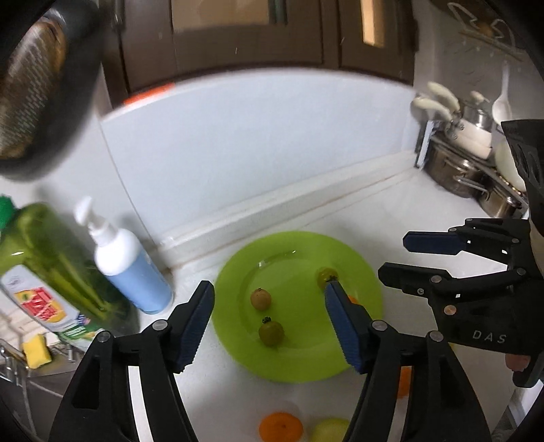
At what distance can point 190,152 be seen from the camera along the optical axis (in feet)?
0.776

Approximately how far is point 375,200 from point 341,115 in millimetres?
196

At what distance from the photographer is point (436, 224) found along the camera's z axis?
34.5cm

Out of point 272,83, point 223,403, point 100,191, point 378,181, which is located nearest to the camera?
point 223,403

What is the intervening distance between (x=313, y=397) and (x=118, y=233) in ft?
0.903

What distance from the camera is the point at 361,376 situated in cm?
18.1

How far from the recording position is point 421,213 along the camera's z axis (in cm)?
37.2

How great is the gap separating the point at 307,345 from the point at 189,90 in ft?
1.062

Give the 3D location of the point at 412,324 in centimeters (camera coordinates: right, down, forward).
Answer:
(19.5, 12.8, 21.4)

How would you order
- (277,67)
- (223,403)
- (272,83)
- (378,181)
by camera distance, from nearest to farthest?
(223,403) < (272,83) < (277,67) < (378,181)

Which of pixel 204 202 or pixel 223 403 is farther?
pixel 204 202

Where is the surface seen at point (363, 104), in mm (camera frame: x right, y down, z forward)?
(178, -239, 314)

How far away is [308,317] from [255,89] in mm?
295

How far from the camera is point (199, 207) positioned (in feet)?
0.958

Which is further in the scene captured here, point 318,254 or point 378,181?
point 378,181

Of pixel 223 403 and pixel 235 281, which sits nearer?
pixel 223 403

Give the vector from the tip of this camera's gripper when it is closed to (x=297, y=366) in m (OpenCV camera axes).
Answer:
(0.031, 0.112, 0.059)

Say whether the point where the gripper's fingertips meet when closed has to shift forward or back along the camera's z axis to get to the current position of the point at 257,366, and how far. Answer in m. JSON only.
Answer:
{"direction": "forward", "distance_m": 0.058}

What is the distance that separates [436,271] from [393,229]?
282 mm

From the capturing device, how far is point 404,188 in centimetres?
43.9

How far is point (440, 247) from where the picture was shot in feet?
0.409

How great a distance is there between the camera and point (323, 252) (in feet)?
0.995

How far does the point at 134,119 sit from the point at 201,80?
9.7 cm

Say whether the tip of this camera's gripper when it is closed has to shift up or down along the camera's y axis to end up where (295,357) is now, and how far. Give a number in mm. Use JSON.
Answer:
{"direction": "down", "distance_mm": 107}

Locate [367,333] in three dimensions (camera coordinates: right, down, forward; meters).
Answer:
(0.040, 0.042, 0.071)

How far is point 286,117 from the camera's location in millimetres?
269

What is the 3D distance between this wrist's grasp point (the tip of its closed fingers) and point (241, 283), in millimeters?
153
